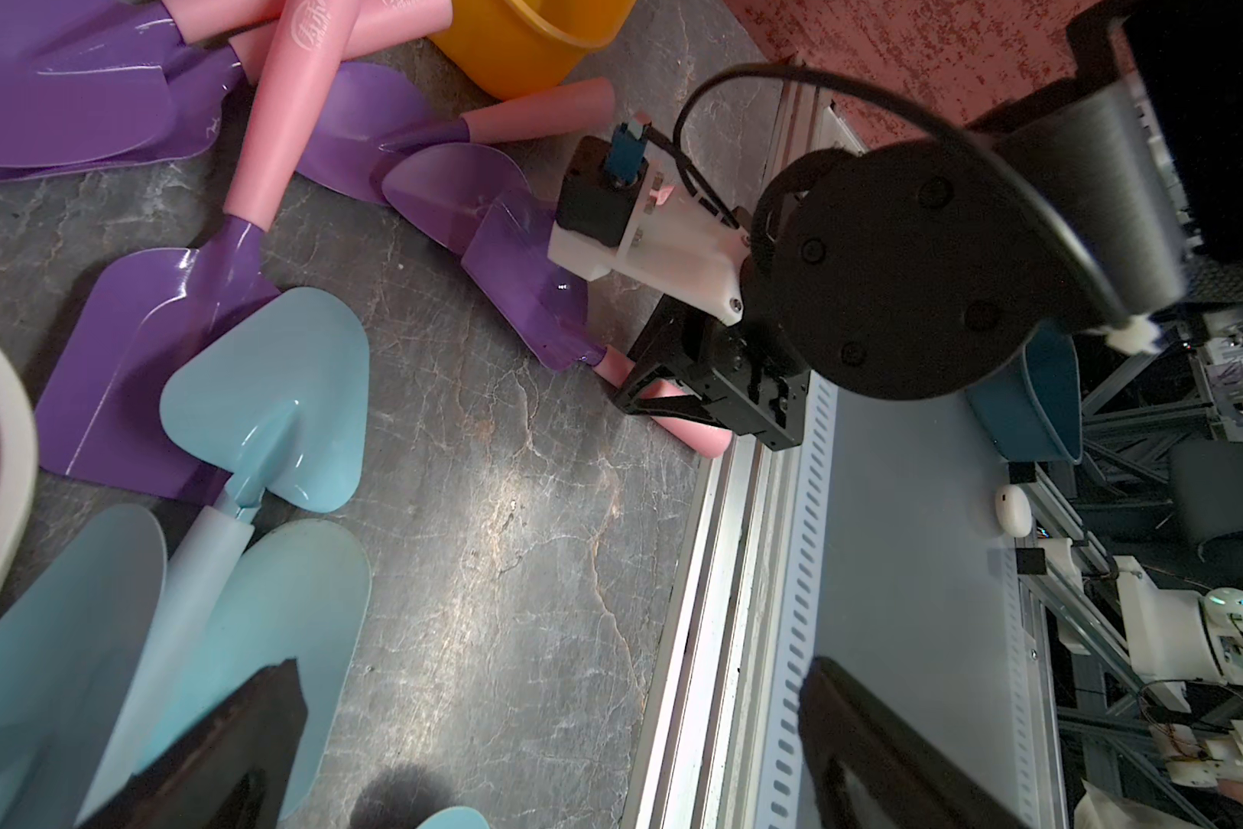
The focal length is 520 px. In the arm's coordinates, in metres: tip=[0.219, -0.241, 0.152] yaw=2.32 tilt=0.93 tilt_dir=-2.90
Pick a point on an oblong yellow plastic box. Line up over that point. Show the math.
Oblong yellow plastic box: at (514, 1)
Going straight down, the gripper lands at: (356, 623)
Offset right in the picture ≈ 0.032 m
Offset up in the picture ≈ 0.268 m
Picture right, in the arm's axes = (cos(yaw), sin(yaw)) = (cos(2.32), sin(2.32)) = (-0.681, 0.732)
Picture up, in the arm's axes = (-sin(yaw), cos(yaw)) = (-0.732, -0.681)
Move = offset right × picture right + offset up × picture up = 0.032 × (-0.681, 0.732) + 0.268 × (-0.732, -0.681) = (-0.218, -0.159) m
Goal = tip + move = (0.219, -0.241) + (-0.218, -0.159) = (0.001, -0.400) m
Length of the move = √((-0.218)² + (-0.159)²) = 0.270 m
Lined up already (within 0.02 m)? 0.270 ≥ 0.02, so no
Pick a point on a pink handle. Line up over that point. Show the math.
Pink handle: at (309, 40)
Going straight down, the gripper lands at: (356, 623)
Offset right in the picture ≈ -0.051 m
Offset up in the picture ≈ 0.206 m
Picture right, in the arm's axes = (cos(yaw), sin(yaw)) = (cos(2.32), sin(2.32)) = (-0.681, 0.732)
Picture up, in the arm's axes = (-sin(yaw), cos(yaw)) = (-0.732, -0.681)
Move = offset right × picture right + offset up × picture up = -0.051 × (-0.681, 0.732) + 0.206 × (-0.732, -0.681) = (-0.116, -0.178) m
Goal = tip + move = (0.219, -0.241) + (-0.116, -0.178) = (0.103, -0.419) m
Length of the move = √((-0.116)² + (-0.178)²) = 0.212 m
Lined up already (within 0.02 m)? 0.212 ≥ 0.02, so no
